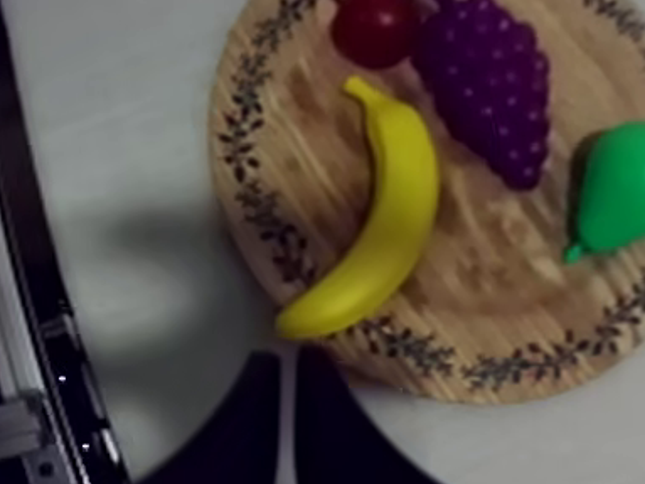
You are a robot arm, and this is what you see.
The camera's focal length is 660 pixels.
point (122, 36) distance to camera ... 35.6cm
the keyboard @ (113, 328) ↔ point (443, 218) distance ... Can't see any keyboard
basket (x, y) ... Not visible
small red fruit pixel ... (374, 22)
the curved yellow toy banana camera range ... 31.5cm
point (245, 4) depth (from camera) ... 35.7cm
